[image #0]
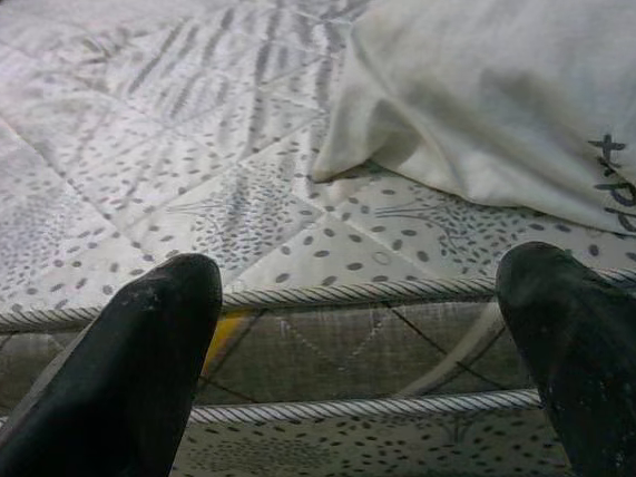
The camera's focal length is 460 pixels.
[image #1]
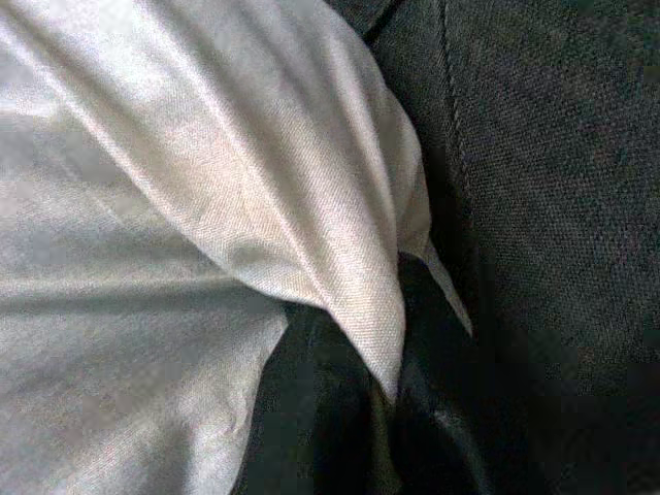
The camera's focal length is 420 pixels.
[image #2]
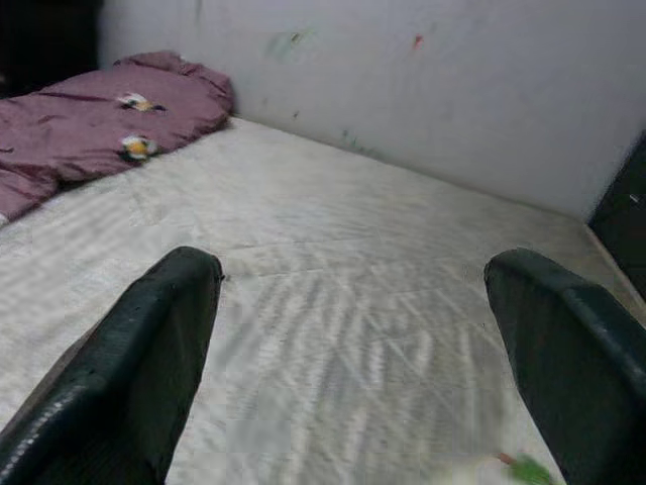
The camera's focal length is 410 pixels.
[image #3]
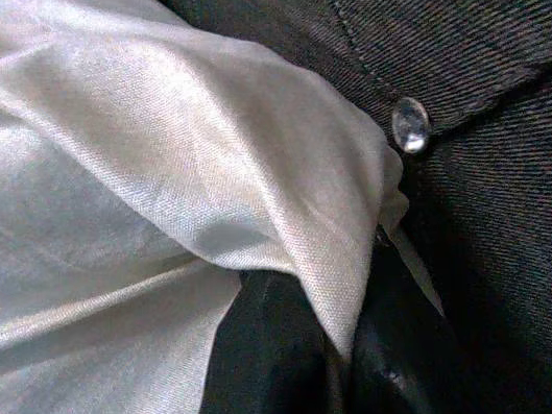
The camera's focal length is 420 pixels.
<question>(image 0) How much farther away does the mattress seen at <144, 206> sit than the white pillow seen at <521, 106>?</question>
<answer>around 10.2 cm</answer>
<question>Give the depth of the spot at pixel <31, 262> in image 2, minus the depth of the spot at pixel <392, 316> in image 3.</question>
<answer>57.8 cm</answer>
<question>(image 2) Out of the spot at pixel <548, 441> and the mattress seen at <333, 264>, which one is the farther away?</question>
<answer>the mattress seen at <333, 264></answer>
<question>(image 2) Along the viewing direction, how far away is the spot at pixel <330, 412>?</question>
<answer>around 52.2 cm</answer>
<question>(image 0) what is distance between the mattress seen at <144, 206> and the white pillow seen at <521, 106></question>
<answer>around 26.0 cm</answer>
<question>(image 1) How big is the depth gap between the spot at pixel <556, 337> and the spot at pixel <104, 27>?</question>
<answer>around 4.2 cm</answer>
